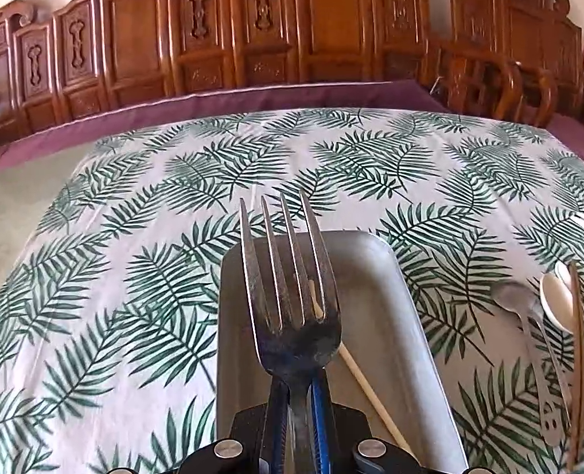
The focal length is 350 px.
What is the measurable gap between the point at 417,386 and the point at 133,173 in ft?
1.496

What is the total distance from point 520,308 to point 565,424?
0.379 ft

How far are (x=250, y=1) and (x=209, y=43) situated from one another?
21.1cm

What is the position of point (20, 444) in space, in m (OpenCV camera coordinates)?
(-0.215, 0.148, 0.176)

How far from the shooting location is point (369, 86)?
111.2 cm

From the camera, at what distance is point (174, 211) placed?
1.274 feet

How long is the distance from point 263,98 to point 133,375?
951 mm

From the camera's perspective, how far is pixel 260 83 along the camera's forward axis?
1166mm

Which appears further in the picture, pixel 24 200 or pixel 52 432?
pixel 24 200

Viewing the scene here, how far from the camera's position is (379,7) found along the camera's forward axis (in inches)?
41.23

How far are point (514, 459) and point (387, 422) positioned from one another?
0.322 ft

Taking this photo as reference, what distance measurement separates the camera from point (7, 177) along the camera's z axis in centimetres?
55.6

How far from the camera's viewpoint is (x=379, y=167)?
45.0 cm

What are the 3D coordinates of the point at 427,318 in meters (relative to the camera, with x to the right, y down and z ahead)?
(0.109, 0.063, 0.264)

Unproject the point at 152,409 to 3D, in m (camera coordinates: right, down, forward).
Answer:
(-0.098, 0.116, 0.210)

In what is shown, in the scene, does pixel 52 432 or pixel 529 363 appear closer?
pixel 52 432

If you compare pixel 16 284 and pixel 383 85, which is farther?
pixel 383 85

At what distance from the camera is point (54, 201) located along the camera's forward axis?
17.39 inches

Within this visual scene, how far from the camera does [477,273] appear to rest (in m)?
0.301

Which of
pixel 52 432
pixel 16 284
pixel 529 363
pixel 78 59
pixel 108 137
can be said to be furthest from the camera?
pixel 78 59

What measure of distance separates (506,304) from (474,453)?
0.145 metres

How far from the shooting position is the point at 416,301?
278 millimetres

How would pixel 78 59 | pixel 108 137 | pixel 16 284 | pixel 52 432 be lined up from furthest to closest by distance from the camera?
pixel 78 59, pixel 108 137, pixel 16 284, pixel 52 432
